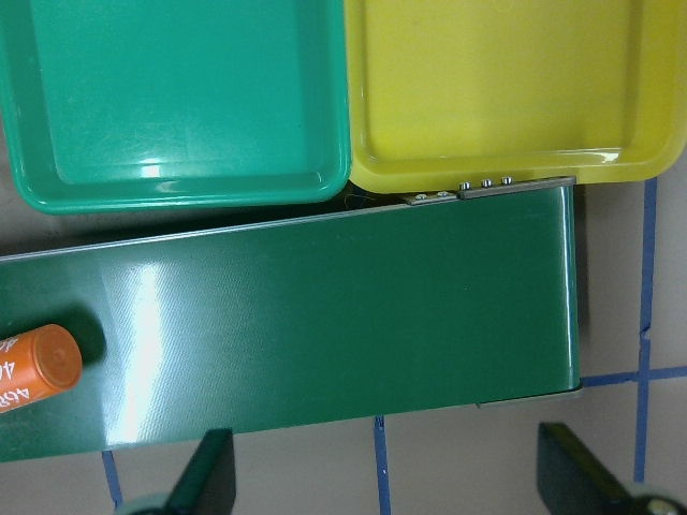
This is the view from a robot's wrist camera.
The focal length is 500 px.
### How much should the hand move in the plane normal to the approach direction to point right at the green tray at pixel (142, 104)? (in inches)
The alignment correction needed for the green tray at pixel (142, 104) in the gripper frame is 6.6 in to the left and 5.9 in up.

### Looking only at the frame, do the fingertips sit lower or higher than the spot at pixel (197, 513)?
The fingertips are higher in the frame.

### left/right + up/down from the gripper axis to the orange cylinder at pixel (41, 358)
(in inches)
The in-plane displacement from the gripper axis to the orange cylinder at pixel (41, 358) amounts to 8.4 in to the left and 1.1 in down.

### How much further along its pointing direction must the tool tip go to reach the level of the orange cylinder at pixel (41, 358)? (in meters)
0.165 m forward.

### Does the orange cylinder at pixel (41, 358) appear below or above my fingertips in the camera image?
The orange cylinder at pixel (41, 358) appears above the fingertips in the camera image.

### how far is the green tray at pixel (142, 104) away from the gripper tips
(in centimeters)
The fingertips are 32.7 cm from the green tray at pixel (142, 104).

